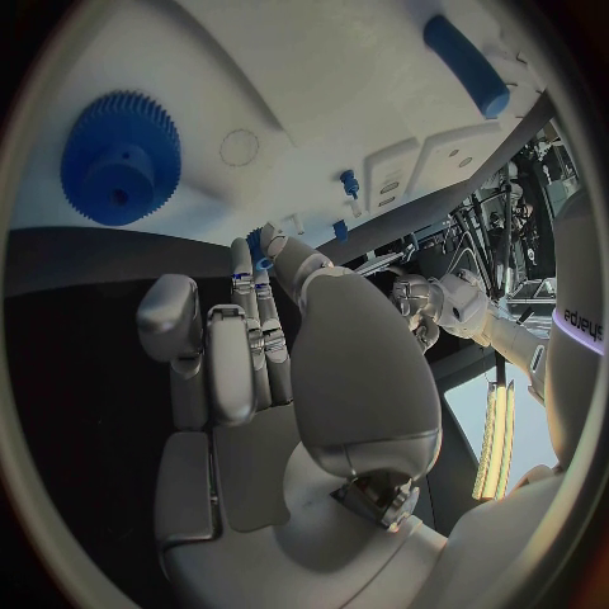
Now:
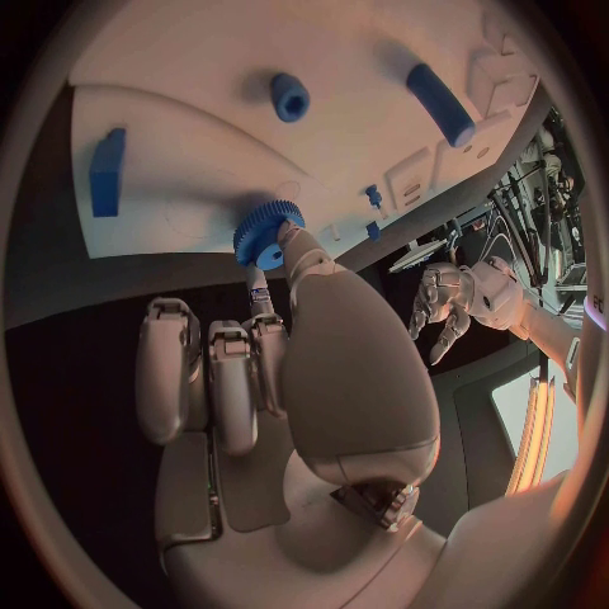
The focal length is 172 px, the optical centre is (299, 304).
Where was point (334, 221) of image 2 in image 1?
[299, 210]
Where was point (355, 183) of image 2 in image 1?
[331, 162]
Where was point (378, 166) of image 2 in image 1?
[361, 147]
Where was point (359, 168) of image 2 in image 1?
[340, 140]
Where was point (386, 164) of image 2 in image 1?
[370, 146]
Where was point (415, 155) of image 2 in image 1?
[402, 144]
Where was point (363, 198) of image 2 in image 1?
[336, 186]
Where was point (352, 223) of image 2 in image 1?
[317, 218]
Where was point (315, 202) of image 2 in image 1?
[279, 176]
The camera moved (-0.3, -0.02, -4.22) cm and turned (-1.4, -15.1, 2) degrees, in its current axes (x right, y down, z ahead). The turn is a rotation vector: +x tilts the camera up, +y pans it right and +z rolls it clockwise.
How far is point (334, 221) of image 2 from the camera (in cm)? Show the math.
Same point in image 1: (299, 210)
Lens distortion: too large to triangulate
Estimated depth ≈ 20.9 cm
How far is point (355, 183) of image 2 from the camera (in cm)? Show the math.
Same point in image 1: (331, 162)
Lens distortion: too large to triangulate
Estimated depth ≈ 14.8 cm
